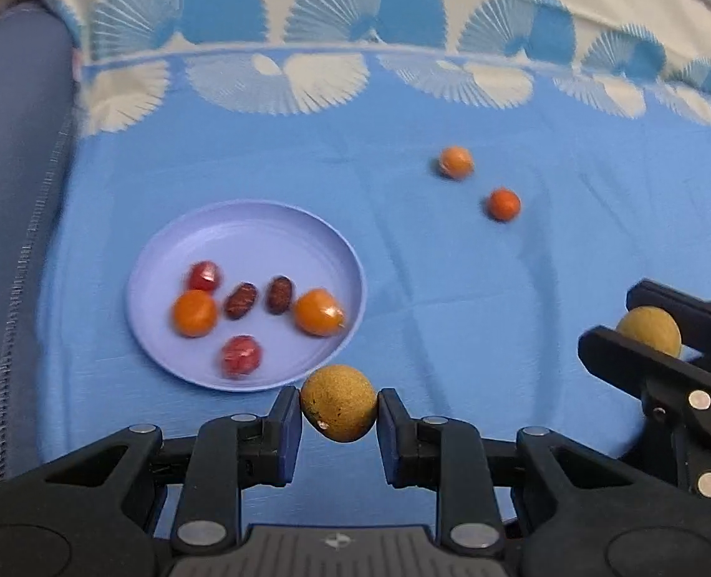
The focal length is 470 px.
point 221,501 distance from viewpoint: 6.8 centimetres
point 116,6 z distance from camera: 49.7 centimetres
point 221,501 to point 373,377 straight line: 29.7 centimetres
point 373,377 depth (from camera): 36.1 centimetres
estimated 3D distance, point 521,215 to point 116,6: 60.9 centimetres
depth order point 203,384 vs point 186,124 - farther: point 186,124
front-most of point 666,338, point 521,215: point 666,338
